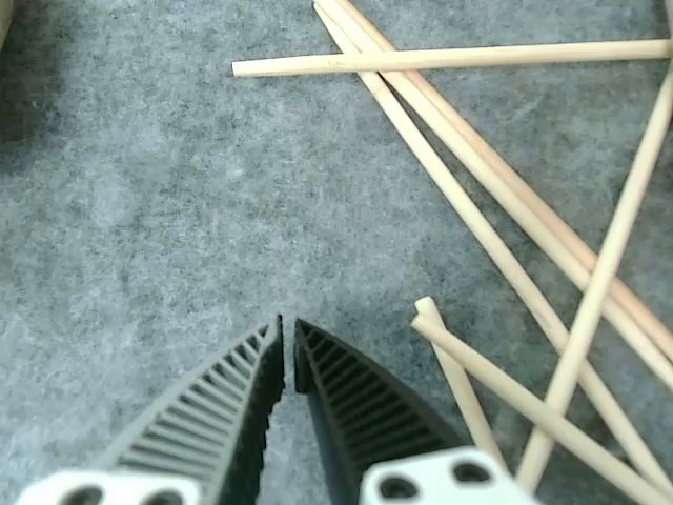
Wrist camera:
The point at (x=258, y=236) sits 16 centimeters from the camera.
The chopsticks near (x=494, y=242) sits 14 centimeters from the camera.
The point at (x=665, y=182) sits 15 centimeters from the camera.
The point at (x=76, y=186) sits 16 centimeters from the camera.
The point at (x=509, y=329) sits 15 centimeters from the camera.
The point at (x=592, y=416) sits 14 centimeters from the camera.
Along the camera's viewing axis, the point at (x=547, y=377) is 14 centimeters out.
